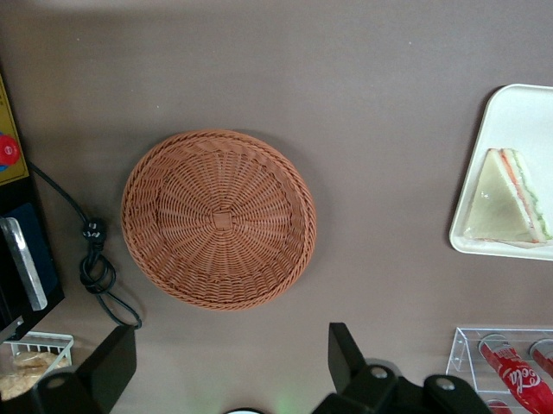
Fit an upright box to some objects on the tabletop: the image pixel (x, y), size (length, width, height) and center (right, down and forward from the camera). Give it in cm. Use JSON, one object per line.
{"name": "round wicker basket", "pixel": [215, 219], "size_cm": [28.2, 28.1, 6.0], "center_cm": [-8.7, 2.2, 52.6]}

